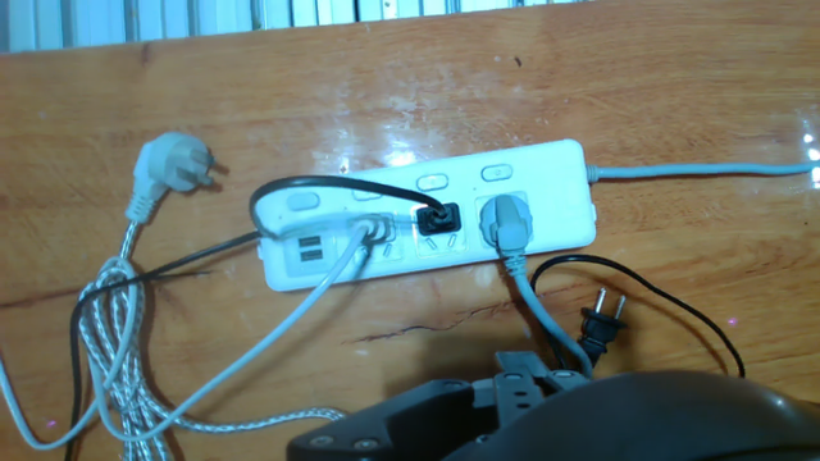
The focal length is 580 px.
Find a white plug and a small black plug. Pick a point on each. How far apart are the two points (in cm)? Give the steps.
White plug: at (174, 160), depth ≈ 37.3 cm
Small black plug: at (602, 325), depth ≈ 38.5 cm
Gap in the image plane ≈ 29.8 cm
Depth gap = 38.5 − 37.3 = 1.2 cm
Total distance = √(gap in the image plane² + depth gap²) = √(29.8² + 1.2²) = 29.8 cm
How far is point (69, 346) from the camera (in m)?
0.396
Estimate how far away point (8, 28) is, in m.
0.411
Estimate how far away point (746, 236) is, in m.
0.404
